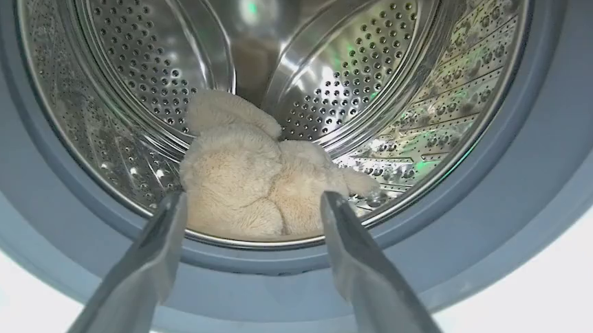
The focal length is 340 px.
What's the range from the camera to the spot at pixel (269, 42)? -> ~49.1 centimetres
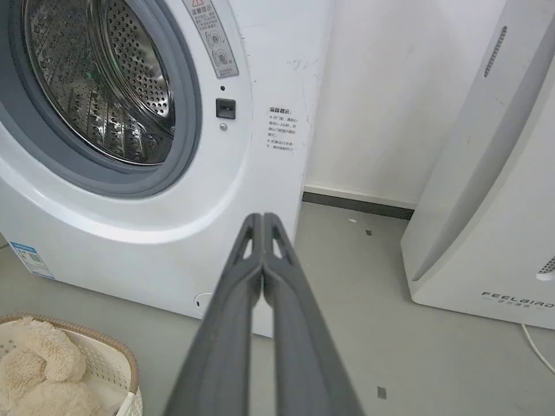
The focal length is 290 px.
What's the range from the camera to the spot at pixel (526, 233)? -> ~51.3 centimetres
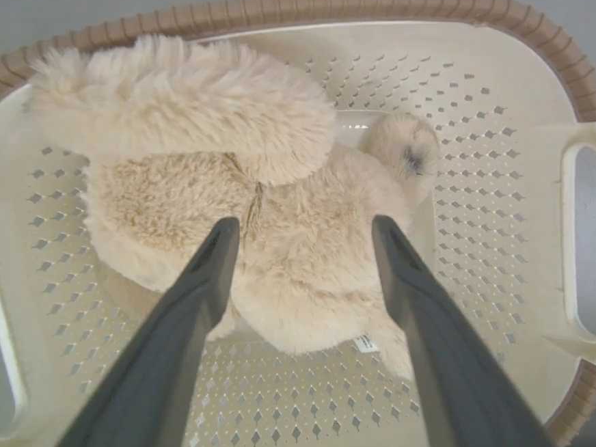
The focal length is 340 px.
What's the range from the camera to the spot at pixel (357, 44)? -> ~16.3 centimetres
